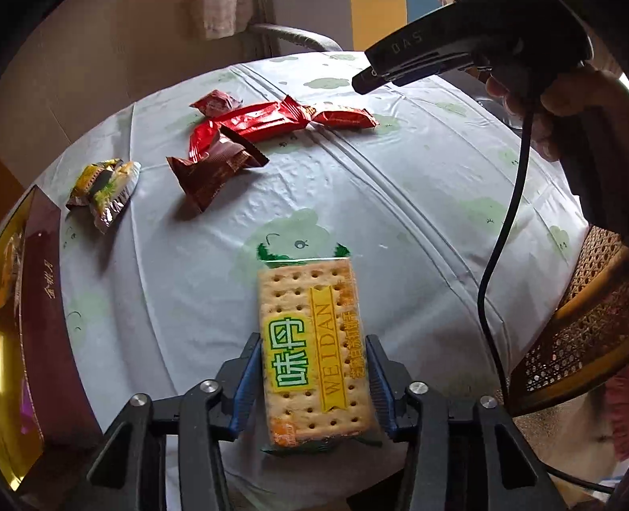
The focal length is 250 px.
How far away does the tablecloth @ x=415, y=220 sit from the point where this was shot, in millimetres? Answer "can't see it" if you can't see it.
169
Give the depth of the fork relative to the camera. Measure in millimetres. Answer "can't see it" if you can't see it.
can't see it
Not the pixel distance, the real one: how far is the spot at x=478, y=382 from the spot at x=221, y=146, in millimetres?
238
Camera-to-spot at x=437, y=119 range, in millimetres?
262
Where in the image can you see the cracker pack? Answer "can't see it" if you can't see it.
x=313, y=348
